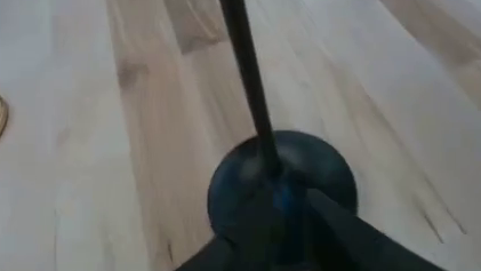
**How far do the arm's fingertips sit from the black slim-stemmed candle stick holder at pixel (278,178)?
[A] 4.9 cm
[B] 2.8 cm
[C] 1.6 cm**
[A]

